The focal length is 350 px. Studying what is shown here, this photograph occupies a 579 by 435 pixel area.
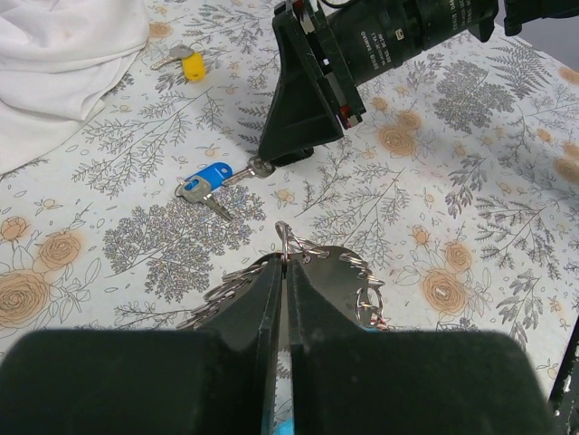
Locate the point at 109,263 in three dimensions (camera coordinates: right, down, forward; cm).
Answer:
(-13.5, 3.0, 25.8)

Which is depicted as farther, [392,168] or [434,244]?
[392,168]

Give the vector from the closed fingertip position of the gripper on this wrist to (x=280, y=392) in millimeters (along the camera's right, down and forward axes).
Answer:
(-4, 97, 88)

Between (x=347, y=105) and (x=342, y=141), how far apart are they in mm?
100

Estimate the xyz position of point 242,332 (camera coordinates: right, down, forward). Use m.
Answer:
(-0.011, 0.024, 0.077)

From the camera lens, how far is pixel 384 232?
319mm

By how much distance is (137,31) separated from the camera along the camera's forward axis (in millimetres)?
368

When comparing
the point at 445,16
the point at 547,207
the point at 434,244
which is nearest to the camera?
the point at 445,16

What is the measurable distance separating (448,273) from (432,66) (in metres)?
0.302

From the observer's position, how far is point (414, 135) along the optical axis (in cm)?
39.3

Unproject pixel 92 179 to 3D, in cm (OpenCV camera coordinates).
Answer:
(-16.5, -3.5, 29.0)

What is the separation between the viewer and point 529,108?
46.2cm

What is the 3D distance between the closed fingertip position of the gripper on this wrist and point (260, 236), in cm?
14.6

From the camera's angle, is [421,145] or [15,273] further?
[421,145]

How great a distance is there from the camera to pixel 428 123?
407mm

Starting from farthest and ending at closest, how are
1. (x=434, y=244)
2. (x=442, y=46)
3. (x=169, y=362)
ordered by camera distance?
(x=442, y=46), (x=434, y=244), (x=169, y=362)

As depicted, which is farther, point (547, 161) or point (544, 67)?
point (544, 67)

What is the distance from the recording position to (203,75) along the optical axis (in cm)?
37.1

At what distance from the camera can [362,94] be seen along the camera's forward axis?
41.0cm

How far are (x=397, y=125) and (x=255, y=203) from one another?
0.647ft

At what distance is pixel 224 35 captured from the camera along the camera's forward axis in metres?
0.418

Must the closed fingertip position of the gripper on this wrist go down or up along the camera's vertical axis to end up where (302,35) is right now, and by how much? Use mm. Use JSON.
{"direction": "up", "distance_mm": 143}

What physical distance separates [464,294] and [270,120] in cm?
22.2

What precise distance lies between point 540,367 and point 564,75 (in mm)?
464

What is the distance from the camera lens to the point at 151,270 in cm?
26.2

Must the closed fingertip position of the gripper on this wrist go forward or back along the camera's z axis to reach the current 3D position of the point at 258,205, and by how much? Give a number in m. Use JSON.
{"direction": "forward", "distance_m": 0.158}

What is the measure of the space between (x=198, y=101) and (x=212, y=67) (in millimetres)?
57
